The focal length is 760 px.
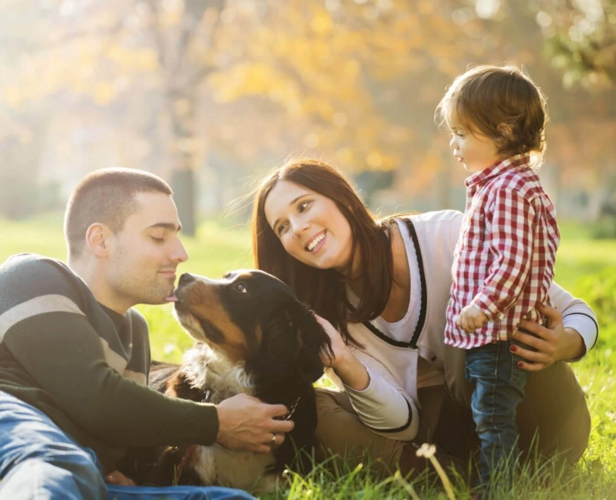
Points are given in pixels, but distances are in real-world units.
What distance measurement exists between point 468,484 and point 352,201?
142 cm

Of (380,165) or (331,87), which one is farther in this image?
(380,165)

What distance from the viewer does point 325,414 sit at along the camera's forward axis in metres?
3.61

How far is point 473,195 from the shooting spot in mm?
3234

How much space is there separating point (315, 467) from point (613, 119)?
804 inches

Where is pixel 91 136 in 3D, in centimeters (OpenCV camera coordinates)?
(-897, -471, 3156)

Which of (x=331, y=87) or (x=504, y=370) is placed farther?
(x=331, y=87)

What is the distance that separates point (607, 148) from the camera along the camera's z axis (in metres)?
27.4

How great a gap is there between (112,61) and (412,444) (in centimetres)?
1972

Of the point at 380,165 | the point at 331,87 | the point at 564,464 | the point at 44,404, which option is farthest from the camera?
the point at 380,165

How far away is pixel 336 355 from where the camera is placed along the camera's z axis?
323 centimetres

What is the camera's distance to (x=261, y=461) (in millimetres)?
3211

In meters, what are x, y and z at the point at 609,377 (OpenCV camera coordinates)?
(1.86, 0.79, 4.71)

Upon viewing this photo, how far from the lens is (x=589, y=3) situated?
32.1ft

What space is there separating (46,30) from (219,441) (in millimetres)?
17151

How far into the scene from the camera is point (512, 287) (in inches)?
116

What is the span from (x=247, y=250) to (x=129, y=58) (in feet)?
55.1

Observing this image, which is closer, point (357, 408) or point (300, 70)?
point (357, 408)

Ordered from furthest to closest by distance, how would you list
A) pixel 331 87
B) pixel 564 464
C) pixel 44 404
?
1. pixel 331 87
2. pixel 564 464
3. pixel 44 404

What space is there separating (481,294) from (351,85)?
16.5 metres

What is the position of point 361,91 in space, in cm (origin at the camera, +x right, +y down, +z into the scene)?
(137, -407, 1961)

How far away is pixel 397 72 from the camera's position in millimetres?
19531

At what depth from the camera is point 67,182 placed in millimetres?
55875
